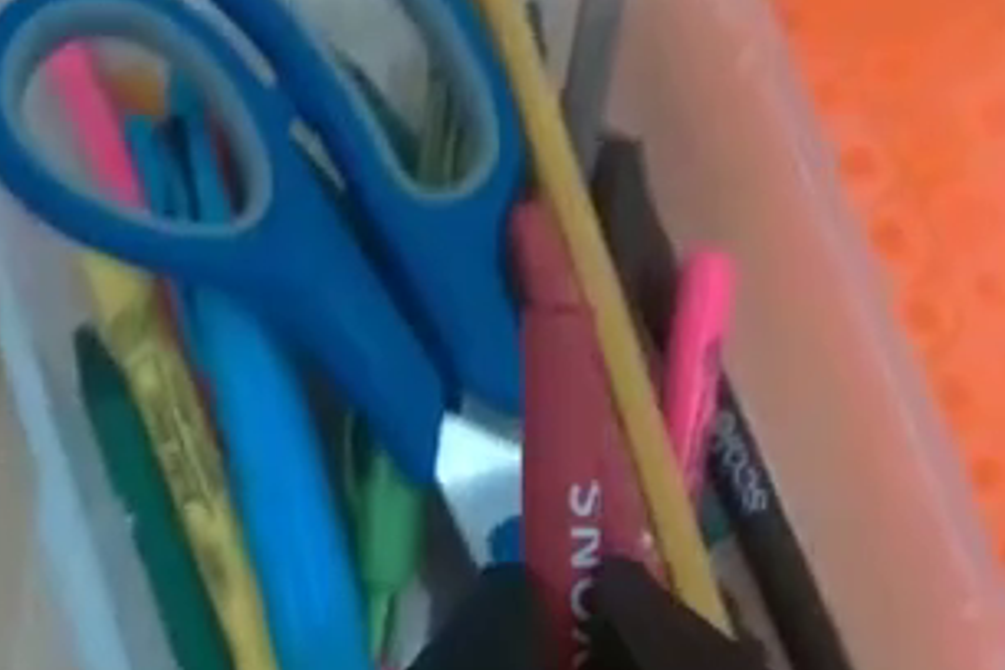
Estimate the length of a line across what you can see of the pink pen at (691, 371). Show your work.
Physical span ≈ 3.6 cm
Edges: (678, 458), (711, 251)
Apparent span = √((711 − 678)² + (458 − 251)²) = 210 px
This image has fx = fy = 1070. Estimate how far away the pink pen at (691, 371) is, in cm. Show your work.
Depth = focal length × physical span ÷ apparent span = 1070 × 3.6 ÷ 210 = 18.3 cm
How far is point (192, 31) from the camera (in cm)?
15.7
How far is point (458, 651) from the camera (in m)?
0.083
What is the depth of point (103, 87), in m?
0.170
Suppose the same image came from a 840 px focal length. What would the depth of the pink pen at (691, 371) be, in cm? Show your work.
Depth = focal length × physical span ÷ apparent span = 840 × 3.6 ÷ 210 = 14.4 cm
